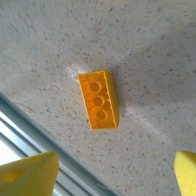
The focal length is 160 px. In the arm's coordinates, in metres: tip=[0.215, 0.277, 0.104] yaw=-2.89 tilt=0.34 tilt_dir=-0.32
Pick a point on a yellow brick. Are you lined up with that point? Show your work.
Yellow brick: at (98, 100)
Spot straight below the gripper: (139, 107)
Error right in the picture ≈ -0.042 m
Error up in the picture ≈ 0.011 m
Picture right, in the arm's axes = (cos(yaw), sin(yaw)) = (cos(-2.89), sin(-2.89)) = (-0.969, -0.249)
Picture up, in the arm's axes = (-sin(yaw), cos(yaw)) = (0.249, -0.969)
Move = error right · picture right + error up · picture up = -0.042 · (-0.969, -0.249) + 0.011 · (0.249, -0.969) = (0.043, 0.000) m
New position = tip + move = (0.215, 0.277) + (0.043, 0.000) = (0.258, 0.277) m
Length of the move = √(0.043² + 0.000²) = 0.043 m
Lined up (within 0.02 m)? 0.043 ≥ 0.02, so no
